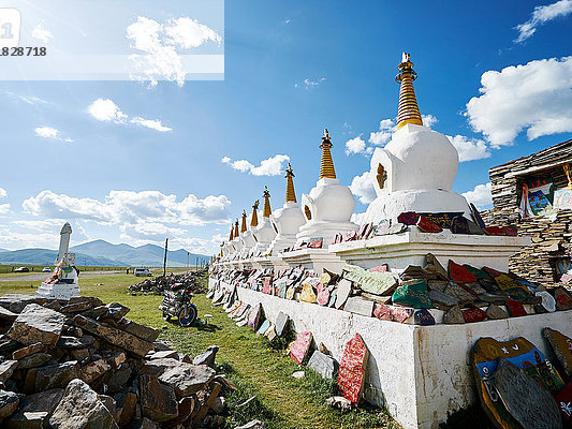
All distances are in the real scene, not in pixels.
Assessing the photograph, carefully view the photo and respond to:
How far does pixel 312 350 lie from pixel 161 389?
3.02 metres

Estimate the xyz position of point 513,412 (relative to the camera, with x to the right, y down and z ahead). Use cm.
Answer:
(222, 193, 296)

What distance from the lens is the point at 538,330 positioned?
4014 mm

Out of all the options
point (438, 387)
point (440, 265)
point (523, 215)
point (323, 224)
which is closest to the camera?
point (438, 387)

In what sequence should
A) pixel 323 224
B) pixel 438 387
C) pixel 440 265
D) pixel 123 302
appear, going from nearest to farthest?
1. pixel 438 387
2. pixel 440 265
3. pixel 323 224
4. pixel 123 302

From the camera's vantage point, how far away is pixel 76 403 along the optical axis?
2423 mm

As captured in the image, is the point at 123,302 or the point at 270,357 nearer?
the point at 270,357

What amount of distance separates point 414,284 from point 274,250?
7421mm

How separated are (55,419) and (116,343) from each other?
120cm

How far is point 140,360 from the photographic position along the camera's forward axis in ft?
12.1

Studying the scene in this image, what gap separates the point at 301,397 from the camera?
4175 mm

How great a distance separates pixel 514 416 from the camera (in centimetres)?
294

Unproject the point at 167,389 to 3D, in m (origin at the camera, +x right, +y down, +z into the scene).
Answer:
(-1.23, 1.83, 3.21)

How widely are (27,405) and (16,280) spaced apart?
33247 millimetres

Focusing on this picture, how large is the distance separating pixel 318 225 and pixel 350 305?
4.06 metres

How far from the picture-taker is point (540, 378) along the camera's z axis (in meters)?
3.50

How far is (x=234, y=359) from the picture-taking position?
5878 mm

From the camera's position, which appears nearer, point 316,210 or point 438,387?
point 438,387

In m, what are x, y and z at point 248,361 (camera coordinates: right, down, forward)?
(-0.70, 2.76, 5.73)

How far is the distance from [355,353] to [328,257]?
3.23 metres

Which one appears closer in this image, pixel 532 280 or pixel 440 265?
pixel 440 265

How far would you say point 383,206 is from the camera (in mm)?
5302

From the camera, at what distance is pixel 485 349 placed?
3.44m
